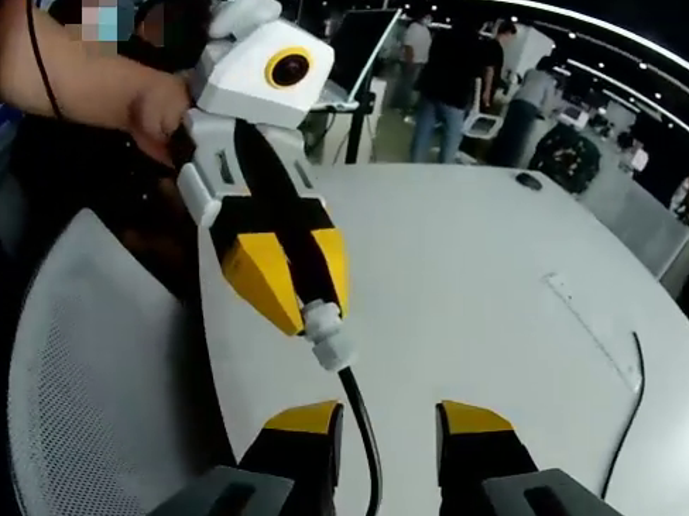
Operator: Edge to edge, how wide is the gland @ (328, 333) (mm)?
Robot: 16 mm
